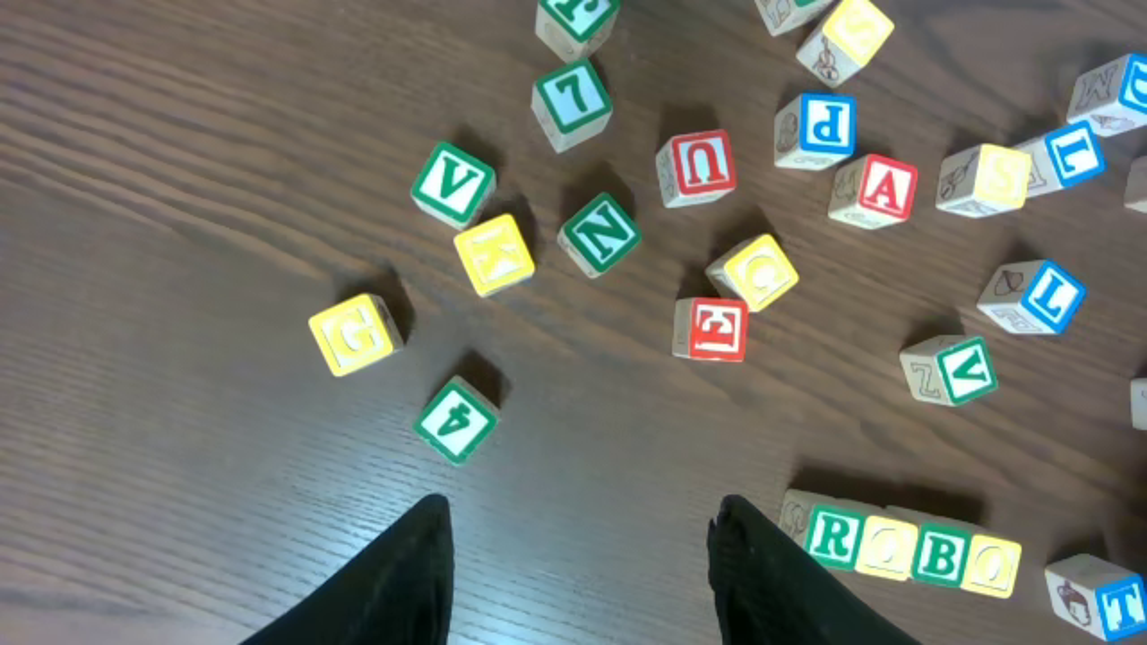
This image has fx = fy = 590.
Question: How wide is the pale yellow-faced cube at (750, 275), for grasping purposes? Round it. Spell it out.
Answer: Four centimetres.

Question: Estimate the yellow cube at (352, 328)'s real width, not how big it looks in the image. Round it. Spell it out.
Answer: Three centimetres.

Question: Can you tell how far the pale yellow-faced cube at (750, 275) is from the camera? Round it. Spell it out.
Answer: Twenty-nine centimetres.

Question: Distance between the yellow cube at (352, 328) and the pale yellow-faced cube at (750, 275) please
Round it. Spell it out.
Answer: Nineteen centimetres.

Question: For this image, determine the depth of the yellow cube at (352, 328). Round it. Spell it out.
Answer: Twenty-seven centimetres.

